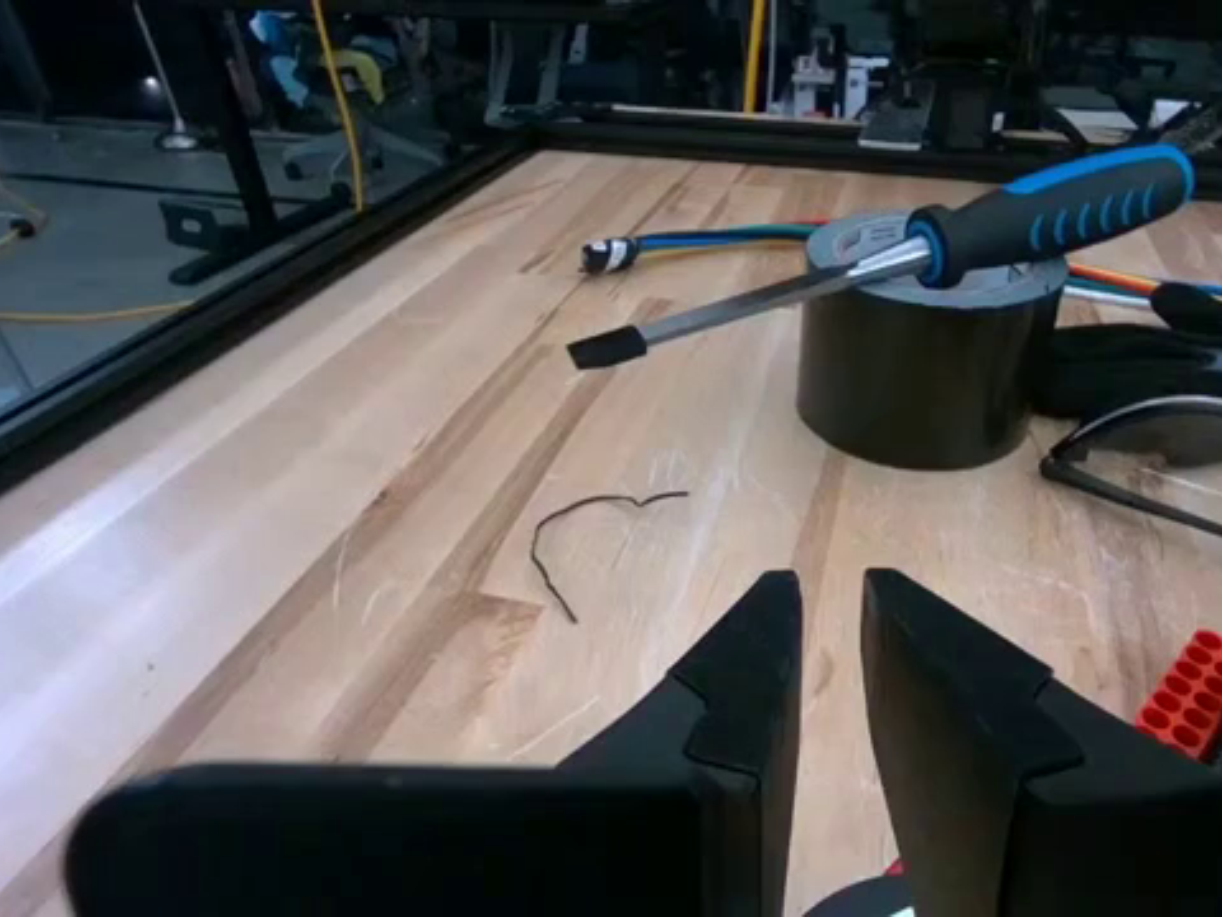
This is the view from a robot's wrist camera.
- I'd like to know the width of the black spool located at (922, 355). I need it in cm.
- 10 centimetres
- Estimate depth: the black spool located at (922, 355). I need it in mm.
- 311 millimetres
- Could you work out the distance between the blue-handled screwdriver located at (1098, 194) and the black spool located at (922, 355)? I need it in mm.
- 95 millimetres
